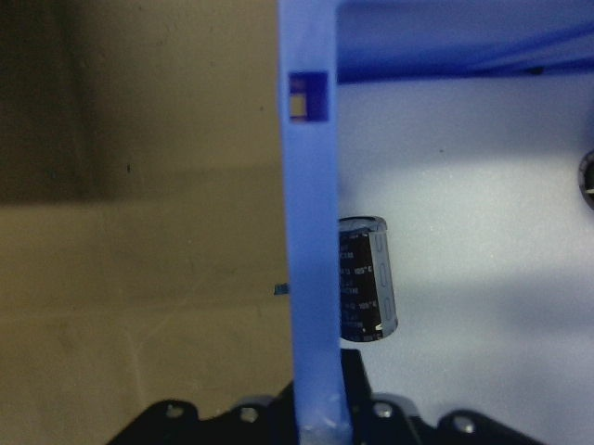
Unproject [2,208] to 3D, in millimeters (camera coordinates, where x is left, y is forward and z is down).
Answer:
(198, 283, -9)

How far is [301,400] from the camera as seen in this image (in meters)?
0.108

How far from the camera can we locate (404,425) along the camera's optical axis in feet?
0.352

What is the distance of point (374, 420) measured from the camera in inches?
4.32

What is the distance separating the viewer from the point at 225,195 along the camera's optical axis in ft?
0.934

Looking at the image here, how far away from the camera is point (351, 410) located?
11.9cm

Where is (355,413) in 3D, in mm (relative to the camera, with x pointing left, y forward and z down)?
(-15, 116, 52)

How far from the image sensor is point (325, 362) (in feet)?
0.354

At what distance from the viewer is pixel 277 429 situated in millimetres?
107

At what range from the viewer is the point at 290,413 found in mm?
113

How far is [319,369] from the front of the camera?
0.108 m
